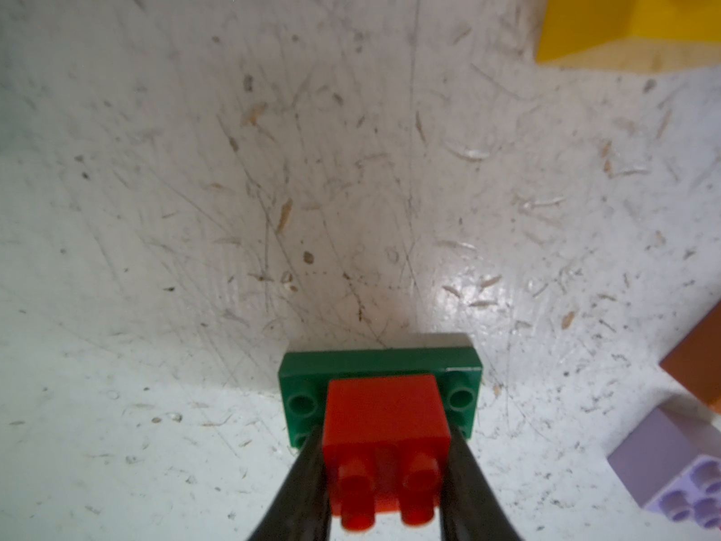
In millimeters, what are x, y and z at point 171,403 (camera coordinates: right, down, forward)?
(-65, 44, 111)

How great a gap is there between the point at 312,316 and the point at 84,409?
0.290 feet

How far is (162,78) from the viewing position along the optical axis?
2.79 inches

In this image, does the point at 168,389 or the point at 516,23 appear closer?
the point at 516,23

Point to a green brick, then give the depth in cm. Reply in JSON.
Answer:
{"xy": [376, 363], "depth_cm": 9.3}

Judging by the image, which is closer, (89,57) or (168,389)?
(89,57)

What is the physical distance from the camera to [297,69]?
6.9cm

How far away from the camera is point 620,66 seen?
0.061m

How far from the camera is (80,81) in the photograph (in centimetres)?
7.2

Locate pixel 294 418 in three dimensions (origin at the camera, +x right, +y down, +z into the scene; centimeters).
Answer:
(-2.1, 4.4, 9.7)

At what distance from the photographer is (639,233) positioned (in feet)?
0.264

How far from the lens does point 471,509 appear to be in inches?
2.37

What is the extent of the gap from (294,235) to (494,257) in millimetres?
57

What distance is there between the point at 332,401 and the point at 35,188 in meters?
0.090

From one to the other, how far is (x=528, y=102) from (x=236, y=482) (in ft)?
0.531

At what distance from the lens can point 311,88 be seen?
70mm

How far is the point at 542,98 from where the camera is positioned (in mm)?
68

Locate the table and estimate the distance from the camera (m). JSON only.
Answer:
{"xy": [376, 188], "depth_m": 0.079}

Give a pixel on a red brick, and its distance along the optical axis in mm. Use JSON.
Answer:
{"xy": [382, 412], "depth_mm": 77}
